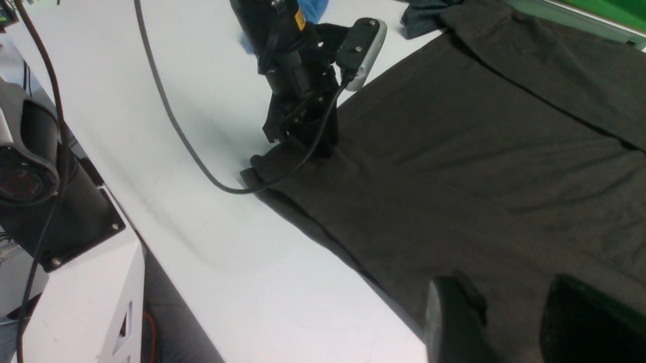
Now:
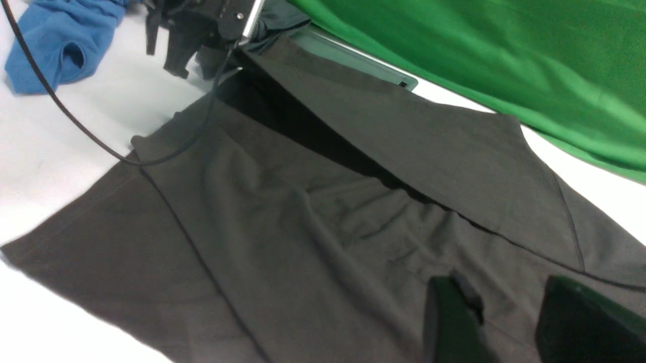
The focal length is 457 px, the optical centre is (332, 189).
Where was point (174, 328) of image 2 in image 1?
[378, 258]
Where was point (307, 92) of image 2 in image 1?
[517, 51]
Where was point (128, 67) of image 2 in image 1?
hidden
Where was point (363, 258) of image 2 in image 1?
[575, 222]
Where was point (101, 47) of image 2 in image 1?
[318, 10]
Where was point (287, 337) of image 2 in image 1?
[487, 285]
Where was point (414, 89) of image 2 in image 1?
[643, 49]
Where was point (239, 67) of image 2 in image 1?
[445, 28]
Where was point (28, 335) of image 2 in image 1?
[259, 245]
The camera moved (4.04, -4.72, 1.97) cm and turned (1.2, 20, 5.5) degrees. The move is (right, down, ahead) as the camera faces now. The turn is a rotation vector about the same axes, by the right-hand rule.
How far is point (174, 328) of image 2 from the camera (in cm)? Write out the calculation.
Same point in image 1: (378, 258)
Lens distortion: small
Without the rotation = (378, 258) rotated by (-1.2, -20, -5.5) degrees = (223, 273)
Shift in y = 273 - 328 = -55 px
Pixels from centre = 273 - 189 = 84 px
Depth = (focal length * move down - pixels from centre * move ahead) / shift = (457 * (-4.72) - 84 * 1.97) / (-55) = (-2157.04 - 165.48) / (-55) = -2322.52 / (-55) = 42.2 cm
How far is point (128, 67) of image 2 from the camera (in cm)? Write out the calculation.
Same point in image 1: hidden, so can't triangulate
Depth ~ 67.7 cm
